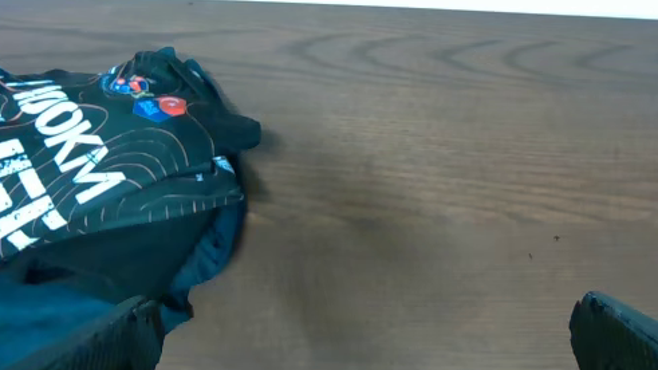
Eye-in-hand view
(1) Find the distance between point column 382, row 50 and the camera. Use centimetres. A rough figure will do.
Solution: 57 centimetres
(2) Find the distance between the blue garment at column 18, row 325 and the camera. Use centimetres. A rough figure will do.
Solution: 35 centimetres
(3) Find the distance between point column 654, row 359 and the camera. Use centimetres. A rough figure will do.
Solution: 7 centimetres
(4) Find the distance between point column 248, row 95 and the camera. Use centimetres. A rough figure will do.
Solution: 53 centimetres
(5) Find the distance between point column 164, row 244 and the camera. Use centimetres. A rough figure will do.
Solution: 35 centimetres
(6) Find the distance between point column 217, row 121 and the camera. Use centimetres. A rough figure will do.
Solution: 37 centimetres
